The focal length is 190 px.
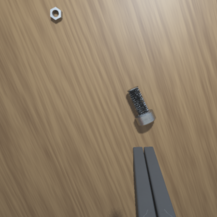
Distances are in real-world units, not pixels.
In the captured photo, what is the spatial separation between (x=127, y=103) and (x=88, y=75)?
79 millimetres

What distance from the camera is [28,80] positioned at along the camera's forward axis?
330mm

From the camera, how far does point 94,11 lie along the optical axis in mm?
295

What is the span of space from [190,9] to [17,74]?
0.29 metres

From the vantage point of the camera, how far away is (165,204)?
2.83 inches

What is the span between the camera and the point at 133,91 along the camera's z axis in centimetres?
28.7

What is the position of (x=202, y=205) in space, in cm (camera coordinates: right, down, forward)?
(17.5, 18.0, 33.7)

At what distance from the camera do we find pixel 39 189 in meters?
0.37

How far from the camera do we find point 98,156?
34.2 cm

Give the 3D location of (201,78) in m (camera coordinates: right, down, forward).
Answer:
(0.152, -0.049, 0.293)

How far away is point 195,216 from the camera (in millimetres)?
343

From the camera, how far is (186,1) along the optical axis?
0.27m

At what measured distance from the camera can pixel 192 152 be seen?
0.32 m

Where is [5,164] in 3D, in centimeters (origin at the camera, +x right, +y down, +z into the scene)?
(-18.4, 10.1, 36.7)

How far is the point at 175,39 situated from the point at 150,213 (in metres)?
0.28
